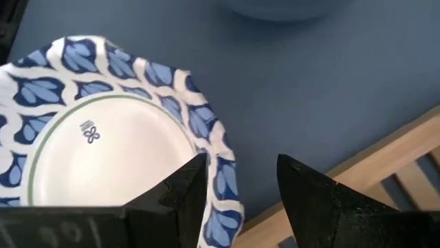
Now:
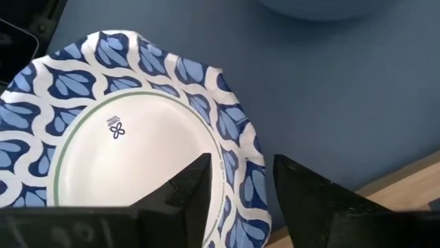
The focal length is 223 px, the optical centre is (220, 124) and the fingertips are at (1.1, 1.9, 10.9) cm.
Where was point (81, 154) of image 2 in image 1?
[54, 161]
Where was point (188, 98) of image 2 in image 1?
[159, 99]
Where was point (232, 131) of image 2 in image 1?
[202, 130]
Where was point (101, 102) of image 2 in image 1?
[72, 107]
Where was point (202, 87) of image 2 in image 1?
[172, 89]
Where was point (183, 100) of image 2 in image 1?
[155, 101]
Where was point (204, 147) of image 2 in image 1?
[179, 145]
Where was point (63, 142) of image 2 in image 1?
[35, 150]
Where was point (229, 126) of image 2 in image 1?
[200, 125]
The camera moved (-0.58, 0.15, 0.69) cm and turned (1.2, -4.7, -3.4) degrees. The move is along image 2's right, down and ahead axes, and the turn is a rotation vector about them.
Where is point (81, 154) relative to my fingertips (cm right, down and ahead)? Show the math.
Match in image 1: (54, 161)
Lens distortion: small
Corrected for the turn = (54, 161) rotated by (-1.2, 4.7, 3.4) degrees = (78, 155)
Parallax in x = 78 - 81 = -3 px, too small to triangulate
Depth by eye ≈ 15.0 cm
Right of the camera = (x - centre x) · depth / focal length = (81 - 220) · 15.0 / 223 = -9.3 cm
Down from the camera = (y - centre y) · depth / focal length = (154 - 124) · 15.0 / 223 = 2.0 cm
From the fingertips = (right, down, depth) - fingertips = (-9.3, 2.0, 15.0) - (1.1, 1.9, 10.9) = (-10.4, 0.1, 4.1) cm
Between the fingers? no
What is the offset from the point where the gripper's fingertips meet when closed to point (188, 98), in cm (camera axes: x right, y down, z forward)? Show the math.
Match in image 1: (159, 99)
Lens distortion: small
Corrected for the turn = (159, 99) rotated by (-1.2, 4.7, 3.4) degrees = (180, 101)
Parallax in x = 180 - 188 = -8 px, too small to triangulate
Depth by eye ≈ 13.3 cm
Right of the camera = (x - centre x) · depth / focal length = (188 - 220) · 13.3 / 223 = -1.9 cm
Down from the camera = (y - centre y) · depth / focal length = (98 - 124) · 13.3 / 223 = -1.6 cm
From the fingertips = (right, down, depth) - fingertips = (-1.9, -1.6, 13.3) - (1.1, 1.9, 10.9) = (-3.0, -3.5, 2.4) cm
Between the fingers? no
